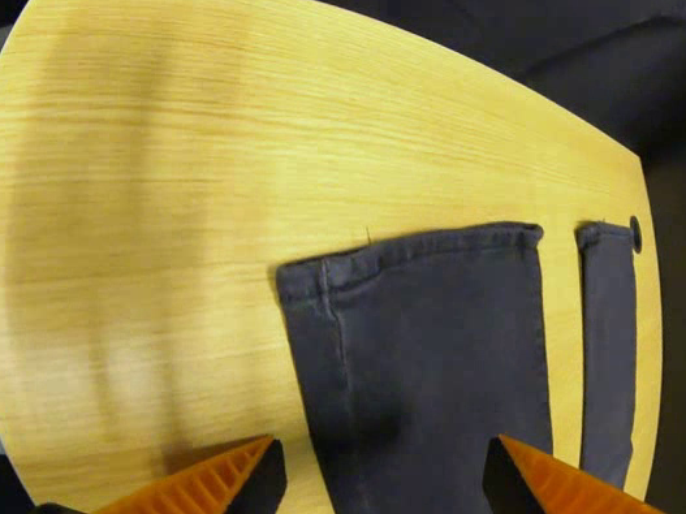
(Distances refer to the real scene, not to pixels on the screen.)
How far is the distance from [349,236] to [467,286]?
0.08 m

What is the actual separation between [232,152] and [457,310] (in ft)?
0.47

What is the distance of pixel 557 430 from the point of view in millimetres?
273

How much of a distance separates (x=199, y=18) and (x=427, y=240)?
164 mm

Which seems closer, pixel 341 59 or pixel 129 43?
pixel 129 43

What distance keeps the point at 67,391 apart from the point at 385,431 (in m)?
0.14

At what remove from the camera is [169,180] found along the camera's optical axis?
138mm

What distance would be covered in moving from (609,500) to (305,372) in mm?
121

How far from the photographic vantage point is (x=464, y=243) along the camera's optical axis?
222mm

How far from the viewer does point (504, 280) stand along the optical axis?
0.24 metres

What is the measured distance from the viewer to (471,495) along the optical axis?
197 mm

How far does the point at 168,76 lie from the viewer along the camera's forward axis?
140 mm

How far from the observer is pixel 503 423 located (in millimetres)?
223

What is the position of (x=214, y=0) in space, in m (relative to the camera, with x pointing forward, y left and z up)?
(0.152, 0.064, 0.135)

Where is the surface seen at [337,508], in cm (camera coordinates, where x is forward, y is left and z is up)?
(15.4, 0.6, -12.5)

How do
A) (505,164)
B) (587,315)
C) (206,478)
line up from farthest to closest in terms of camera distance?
1. (587,315)
2. (505,164)
3. (206,478)

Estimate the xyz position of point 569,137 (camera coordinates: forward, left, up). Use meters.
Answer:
(0.353, -0.219, 0.140)

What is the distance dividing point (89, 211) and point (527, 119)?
315 mm

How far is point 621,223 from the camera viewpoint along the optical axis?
1.395 ft

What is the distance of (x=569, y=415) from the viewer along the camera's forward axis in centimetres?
28.6

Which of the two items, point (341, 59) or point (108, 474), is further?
point (341, 59)

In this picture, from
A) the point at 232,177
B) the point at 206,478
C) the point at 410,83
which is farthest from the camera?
the point at 410,83

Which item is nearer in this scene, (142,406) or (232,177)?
(142,406)
